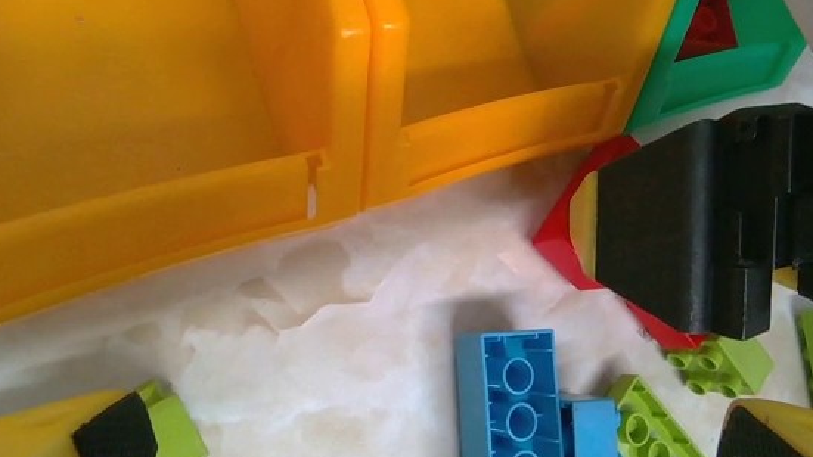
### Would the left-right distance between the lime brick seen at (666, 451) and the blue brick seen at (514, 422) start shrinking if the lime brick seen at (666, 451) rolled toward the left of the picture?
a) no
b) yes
b)

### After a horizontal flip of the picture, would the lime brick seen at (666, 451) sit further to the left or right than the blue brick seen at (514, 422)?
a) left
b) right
a)

